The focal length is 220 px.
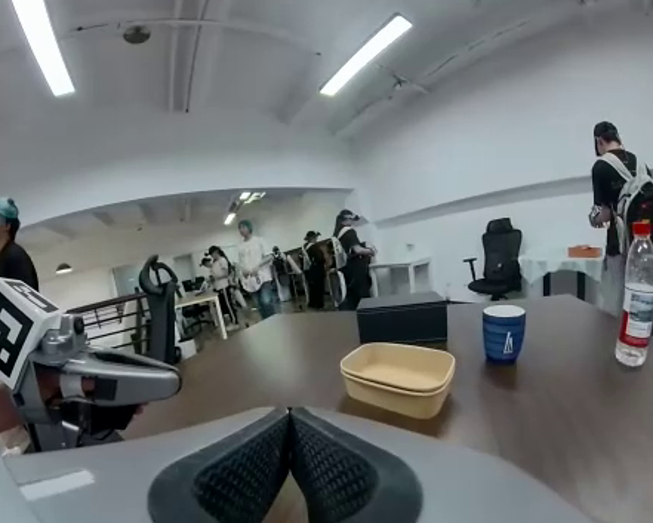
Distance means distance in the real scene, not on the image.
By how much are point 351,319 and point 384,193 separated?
3.984m

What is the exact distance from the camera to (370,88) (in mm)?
3206

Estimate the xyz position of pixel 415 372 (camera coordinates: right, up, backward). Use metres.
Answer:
(0.168, -0.198, -0.373)

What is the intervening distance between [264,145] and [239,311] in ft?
10.143

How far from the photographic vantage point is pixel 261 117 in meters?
3.430

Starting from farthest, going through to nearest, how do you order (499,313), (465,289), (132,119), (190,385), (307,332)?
(465,289) → (132,119) → (307,332) → (190,385) → (499,313)

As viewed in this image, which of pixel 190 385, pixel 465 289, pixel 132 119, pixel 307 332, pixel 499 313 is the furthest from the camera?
pixel 465 289

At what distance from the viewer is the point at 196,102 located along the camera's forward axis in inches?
105.05

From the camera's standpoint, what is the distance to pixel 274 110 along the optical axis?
3.544m

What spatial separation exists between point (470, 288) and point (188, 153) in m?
4.142

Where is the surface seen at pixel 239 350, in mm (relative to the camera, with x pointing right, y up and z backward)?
(-278, -285, -645)

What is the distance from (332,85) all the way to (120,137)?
9.238 ft

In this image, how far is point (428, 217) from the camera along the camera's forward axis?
3.743m

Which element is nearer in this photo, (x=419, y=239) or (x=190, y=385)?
(x=190, y=385)

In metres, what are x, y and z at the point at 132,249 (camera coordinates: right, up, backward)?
(-4.317, 0.394, -3.945)

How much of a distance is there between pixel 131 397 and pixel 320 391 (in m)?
0.320

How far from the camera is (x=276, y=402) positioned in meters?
0.348

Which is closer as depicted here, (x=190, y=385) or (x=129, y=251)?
(x=190, y=385)

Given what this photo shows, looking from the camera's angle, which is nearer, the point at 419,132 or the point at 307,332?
the point at 307,332

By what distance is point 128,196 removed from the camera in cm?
216.1

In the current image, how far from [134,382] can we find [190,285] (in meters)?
5.200

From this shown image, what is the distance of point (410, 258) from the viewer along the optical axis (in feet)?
13.486

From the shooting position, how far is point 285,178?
12.037 feet
